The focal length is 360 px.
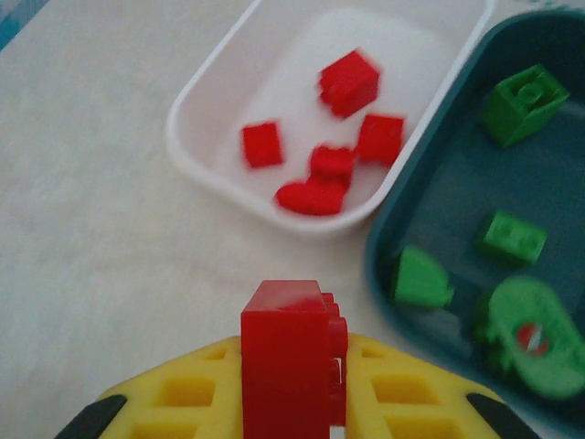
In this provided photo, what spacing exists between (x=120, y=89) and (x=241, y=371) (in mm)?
360

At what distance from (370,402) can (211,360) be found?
0.03 metres

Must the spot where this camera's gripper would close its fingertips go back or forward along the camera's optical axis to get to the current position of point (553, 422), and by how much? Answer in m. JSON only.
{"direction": "forward", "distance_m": 0.070}

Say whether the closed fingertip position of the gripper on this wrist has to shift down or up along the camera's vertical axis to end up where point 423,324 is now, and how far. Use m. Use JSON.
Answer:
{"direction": "down", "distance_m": 0.034}

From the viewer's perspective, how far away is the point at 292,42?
1.072ft

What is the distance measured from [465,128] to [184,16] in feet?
1.00

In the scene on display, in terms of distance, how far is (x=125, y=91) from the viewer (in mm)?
354

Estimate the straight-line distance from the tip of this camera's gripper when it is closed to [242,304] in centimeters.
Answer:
17.7

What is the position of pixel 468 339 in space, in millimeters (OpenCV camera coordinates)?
(117, 77, 232)

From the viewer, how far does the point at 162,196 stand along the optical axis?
0.31 meters

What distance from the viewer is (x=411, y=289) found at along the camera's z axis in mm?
218

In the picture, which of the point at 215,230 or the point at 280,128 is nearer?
the point at 215,230

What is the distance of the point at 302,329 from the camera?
0.250 feet

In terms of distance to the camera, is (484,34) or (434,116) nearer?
(434,116)

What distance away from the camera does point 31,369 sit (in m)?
0.27

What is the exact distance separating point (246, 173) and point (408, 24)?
196 mm

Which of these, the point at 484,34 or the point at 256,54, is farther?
the point at 256,54

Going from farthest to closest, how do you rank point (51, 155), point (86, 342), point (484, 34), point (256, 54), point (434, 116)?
point (51, 155) → point (256, 54) → point (86, 342) → point (484, 34) → point (434, 116)

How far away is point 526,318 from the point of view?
0.20 metres

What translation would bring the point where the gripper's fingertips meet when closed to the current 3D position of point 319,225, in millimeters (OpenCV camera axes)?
(17, -32, 115)

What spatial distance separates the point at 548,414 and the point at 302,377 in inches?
6.44

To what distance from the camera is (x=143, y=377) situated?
6.9cm

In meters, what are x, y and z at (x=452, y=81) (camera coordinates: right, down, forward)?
(0.104, -0.088, 0.226)

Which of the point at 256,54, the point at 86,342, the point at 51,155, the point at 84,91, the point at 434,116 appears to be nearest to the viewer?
the point at 434,116

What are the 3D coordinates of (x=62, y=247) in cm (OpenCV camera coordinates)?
(-19.2, 2.3, 30.3)

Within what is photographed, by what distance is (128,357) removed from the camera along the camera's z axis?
0.863 feet

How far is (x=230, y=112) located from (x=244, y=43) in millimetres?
55
